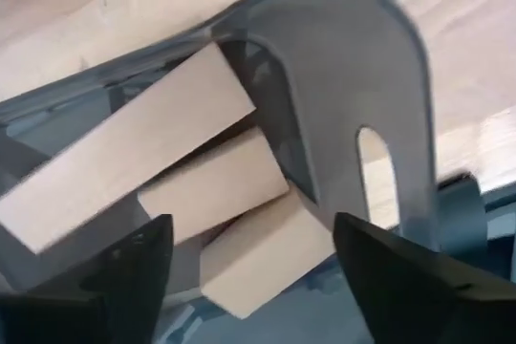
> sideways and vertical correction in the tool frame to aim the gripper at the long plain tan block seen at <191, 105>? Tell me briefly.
The gripper should go 23 millimetres left and 39 millimetres up.
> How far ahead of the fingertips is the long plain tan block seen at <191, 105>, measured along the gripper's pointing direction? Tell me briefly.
Looks like 31 millimetres.
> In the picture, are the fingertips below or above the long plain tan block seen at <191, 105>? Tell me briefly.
The fingertips appear below the long plain tan block seen at <191, 105> in the picture.
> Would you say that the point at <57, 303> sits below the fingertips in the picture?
Yes.
